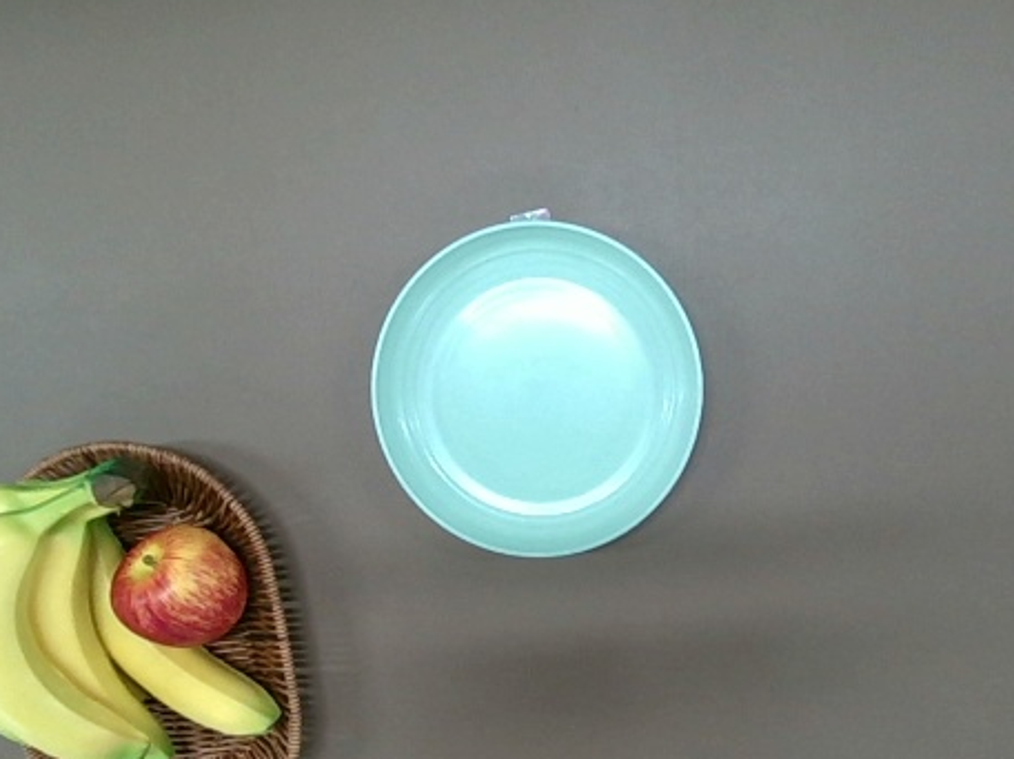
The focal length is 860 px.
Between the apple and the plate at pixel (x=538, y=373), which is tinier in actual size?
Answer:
The apple
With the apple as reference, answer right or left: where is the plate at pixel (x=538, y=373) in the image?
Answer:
Right
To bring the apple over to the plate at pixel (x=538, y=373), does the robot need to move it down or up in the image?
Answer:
Up
